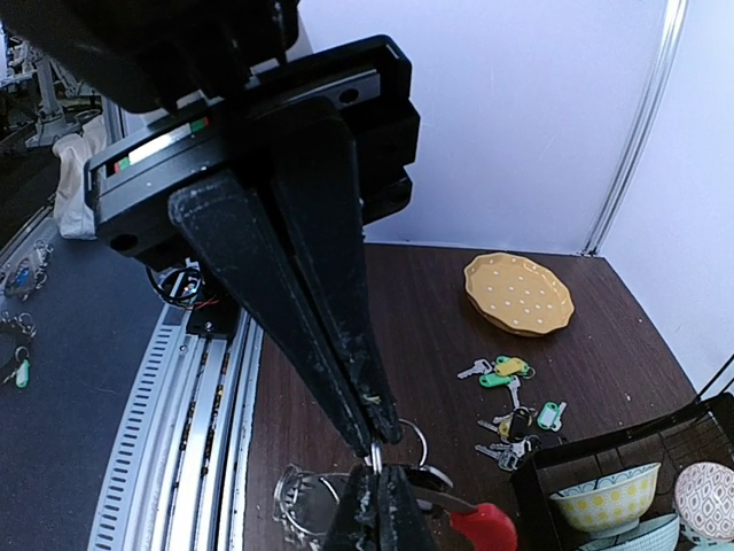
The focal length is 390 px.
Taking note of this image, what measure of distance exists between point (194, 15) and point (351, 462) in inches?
16.34

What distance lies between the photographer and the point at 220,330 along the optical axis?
0.488 m

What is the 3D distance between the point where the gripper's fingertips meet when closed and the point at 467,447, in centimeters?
36.5

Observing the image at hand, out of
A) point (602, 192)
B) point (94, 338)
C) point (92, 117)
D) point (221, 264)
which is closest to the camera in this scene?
point (221, 264)

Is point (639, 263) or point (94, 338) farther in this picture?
point (639, 263)

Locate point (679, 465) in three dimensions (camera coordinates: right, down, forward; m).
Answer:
(0.415, 0.261, 0.366)

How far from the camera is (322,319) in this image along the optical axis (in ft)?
0.292

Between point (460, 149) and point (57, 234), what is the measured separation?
81.4 cm

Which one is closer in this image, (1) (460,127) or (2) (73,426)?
(2) (73,426)

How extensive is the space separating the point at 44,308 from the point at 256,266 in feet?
2.057

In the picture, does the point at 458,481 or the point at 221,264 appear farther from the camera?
the point at 458,481

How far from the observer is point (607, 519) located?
25.6cm

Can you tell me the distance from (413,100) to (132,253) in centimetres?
61.2

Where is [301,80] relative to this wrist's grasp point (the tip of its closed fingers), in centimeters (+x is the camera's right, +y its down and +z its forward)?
(-2.1, -10.7, 0.5)

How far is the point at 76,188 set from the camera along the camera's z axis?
1.794 ft

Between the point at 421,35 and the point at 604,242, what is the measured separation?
611 mm

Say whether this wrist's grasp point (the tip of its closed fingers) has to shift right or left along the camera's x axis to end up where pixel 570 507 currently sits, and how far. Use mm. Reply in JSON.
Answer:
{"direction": "right", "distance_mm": 183}

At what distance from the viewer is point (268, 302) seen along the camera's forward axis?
8.5 cm

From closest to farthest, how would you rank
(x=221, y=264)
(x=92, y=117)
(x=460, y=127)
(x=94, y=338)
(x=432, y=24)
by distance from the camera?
(x=221, y=264), (x=94, y=338), (x=432, y=24), (x=460, y=127), (x=92, y=117)

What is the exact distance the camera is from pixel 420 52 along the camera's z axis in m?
0.566

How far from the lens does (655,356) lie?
54.7 cm

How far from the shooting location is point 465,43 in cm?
55.8

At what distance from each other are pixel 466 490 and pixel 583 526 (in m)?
0.133

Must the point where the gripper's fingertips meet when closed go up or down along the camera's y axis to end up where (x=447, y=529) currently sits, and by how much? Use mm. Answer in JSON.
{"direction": "down", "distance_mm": 205}

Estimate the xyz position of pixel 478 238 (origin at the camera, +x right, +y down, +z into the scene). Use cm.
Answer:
(22.6, -7.2, 80.5)

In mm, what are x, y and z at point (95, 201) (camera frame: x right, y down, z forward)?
(-72, -18, 83)

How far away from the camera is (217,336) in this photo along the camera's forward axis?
0.486 metres
